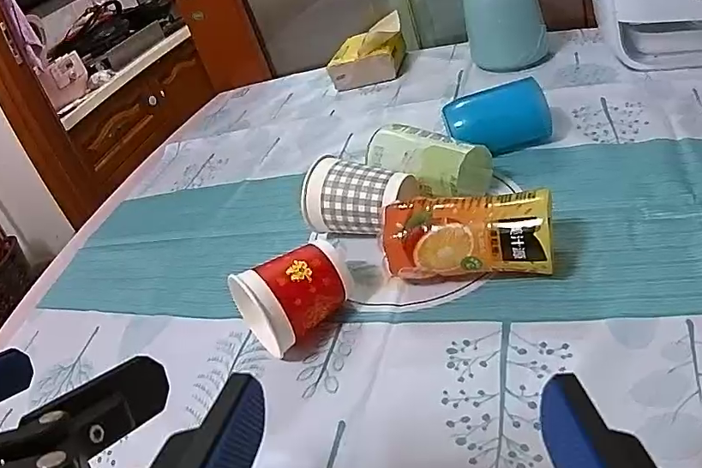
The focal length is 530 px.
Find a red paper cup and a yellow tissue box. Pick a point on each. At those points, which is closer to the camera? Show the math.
Red paper cup: pixel (283, 297), depth ≈ 37.3 cm
Yellow tissue box: pixel (369, 57), depth ≈ 75.3 cm
Depths: 37.3 < 75.3
Closer to the camera: red paper cup
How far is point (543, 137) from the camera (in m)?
0.533
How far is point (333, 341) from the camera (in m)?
0.390
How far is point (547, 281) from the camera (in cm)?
38.0
